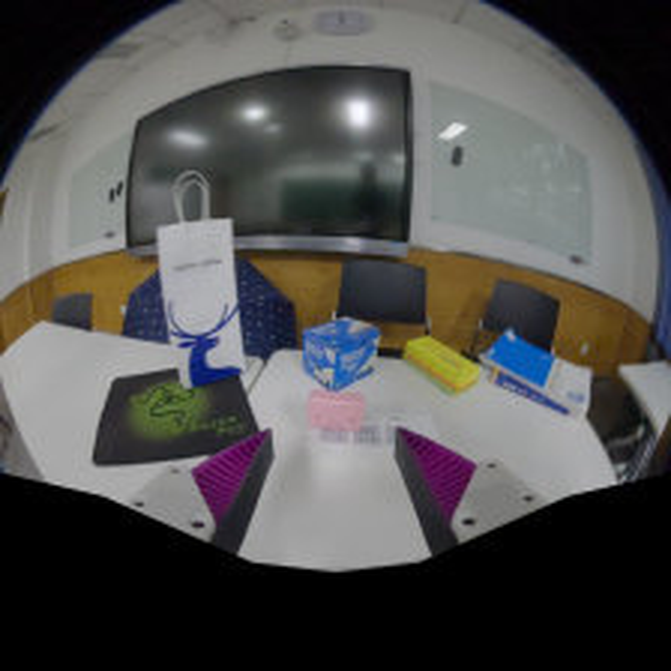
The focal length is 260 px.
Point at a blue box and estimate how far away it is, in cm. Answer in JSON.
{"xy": [339, 351], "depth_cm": 42.2}
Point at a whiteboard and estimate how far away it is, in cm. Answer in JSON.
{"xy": [513, 178], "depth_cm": 109.2}
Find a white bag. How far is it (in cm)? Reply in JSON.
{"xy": [196, 262], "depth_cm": 35.7}
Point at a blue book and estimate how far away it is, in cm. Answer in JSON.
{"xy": [507, 351], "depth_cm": 54.3}
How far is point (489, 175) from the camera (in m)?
1.121
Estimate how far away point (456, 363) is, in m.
0.476
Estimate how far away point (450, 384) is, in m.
0.451
